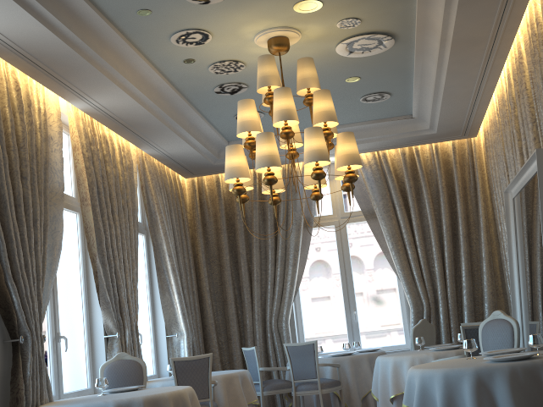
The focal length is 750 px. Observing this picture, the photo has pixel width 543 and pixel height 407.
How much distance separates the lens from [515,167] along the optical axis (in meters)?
9.56

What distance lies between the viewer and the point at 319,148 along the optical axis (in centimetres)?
703

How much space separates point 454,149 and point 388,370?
187 inches

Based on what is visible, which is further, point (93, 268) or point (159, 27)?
point (93, 268)

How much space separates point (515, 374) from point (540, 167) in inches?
83.1

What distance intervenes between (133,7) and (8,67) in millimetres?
1558

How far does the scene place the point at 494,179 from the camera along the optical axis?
11404mm

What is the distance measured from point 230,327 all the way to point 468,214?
170 inches

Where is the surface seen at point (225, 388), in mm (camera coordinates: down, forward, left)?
(2248, 9093, 553)

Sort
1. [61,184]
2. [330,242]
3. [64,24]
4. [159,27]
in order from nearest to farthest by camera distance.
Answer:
[64,24] → [159,27] → [61,184] → [330,242]

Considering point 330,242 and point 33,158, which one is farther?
point 330,242

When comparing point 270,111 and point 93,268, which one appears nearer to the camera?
point 270,111

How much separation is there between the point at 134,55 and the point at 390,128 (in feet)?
16.5

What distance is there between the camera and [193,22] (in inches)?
291

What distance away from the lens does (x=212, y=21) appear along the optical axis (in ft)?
24.3

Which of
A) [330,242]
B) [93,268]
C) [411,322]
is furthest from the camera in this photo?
[330,242]

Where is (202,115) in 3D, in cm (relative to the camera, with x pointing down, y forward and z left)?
(-121, 1040, 96)

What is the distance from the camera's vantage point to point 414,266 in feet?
39.4

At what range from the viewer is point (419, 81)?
32.0 feet

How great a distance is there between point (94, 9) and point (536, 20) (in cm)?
421

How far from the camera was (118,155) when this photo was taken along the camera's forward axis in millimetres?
10148

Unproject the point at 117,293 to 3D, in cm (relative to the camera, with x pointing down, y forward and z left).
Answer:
(110, 925, 189)

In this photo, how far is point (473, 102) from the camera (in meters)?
10.2
